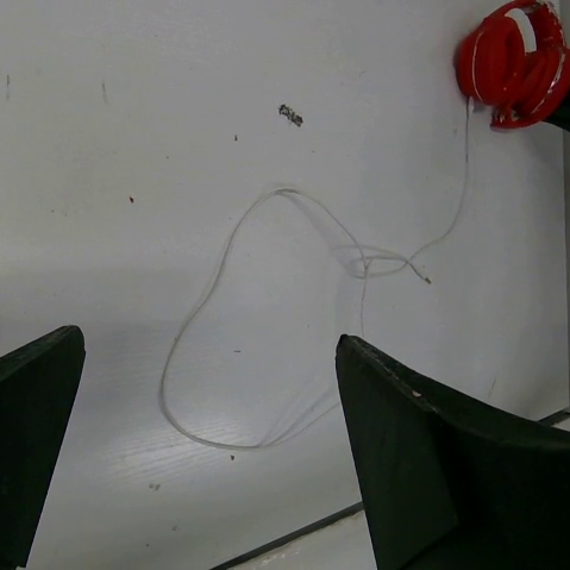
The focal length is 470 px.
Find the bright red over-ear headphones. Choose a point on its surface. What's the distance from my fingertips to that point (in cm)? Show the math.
Where the fingertips would meet: at (207, 341), depth ~ 14.9 cm
Bright red over-ear headphones: at (526, 85), depth ~ 55.7 cm
Forward = object depth - fingertip depth = 55.7 - 14.9 = 40.8 cm
Right of the fingertips ~ 36.8 cm
Down from the fingertips ~ -26.2 cm
Total distance = sqrt(forward**2 + right**2 + down**2) = sqrt(40.8**2 + 36.8**2 + (-26.2)**2) = 60.9 cm
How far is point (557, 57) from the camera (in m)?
0.547
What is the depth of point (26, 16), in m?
0.306
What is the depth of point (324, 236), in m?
0.449
